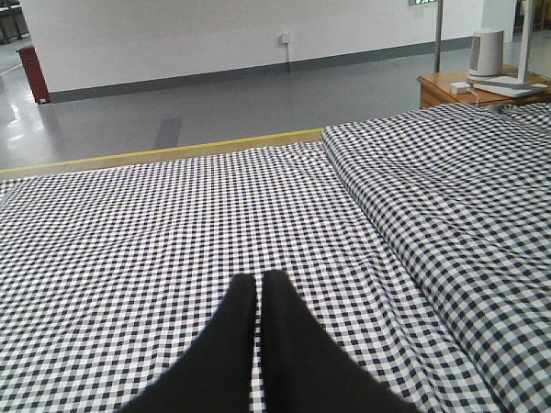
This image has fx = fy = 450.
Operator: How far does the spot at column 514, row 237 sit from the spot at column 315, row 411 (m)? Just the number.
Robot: 0.809
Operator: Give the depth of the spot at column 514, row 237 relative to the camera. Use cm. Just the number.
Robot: 77.2
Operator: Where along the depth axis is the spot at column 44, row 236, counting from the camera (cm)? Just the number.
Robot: 109.4
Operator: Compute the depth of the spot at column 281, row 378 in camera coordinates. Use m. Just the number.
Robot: 0.075
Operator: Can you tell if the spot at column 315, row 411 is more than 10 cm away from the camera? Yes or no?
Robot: no
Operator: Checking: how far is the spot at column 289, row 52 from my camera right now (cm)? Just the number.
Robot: 455.1
